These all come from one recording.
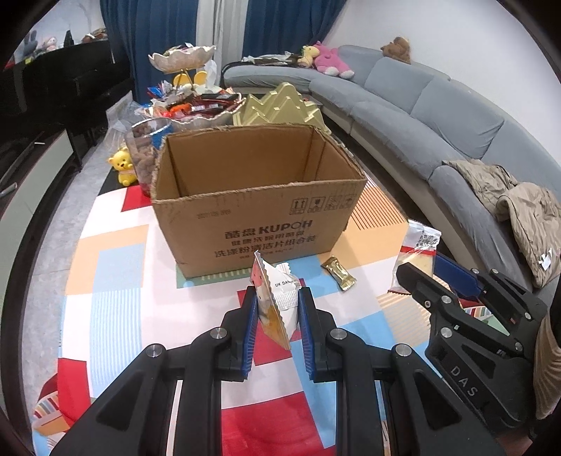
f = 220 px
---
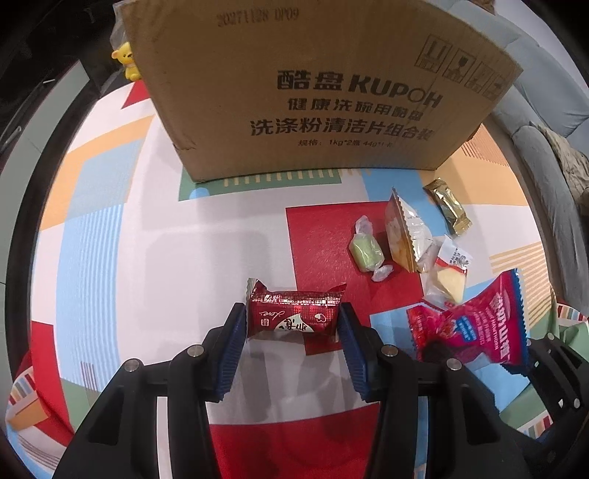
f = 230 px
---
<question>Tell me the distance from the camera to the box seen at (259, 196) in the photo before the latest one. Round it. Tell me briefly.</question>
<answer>It's roughly 20 cm from the lens.</answer>
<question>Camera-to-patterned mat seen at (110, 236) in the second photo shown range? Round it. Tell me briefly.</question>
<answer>Depth: 15 cm.</answer>
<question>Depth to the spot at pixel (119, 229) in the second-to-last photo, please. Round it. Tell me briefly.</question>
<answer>The depth is 32 cm.</answer>
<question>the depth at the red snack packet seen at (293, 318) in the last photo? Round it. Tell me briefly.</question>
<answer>That's 11 cm.</answer>
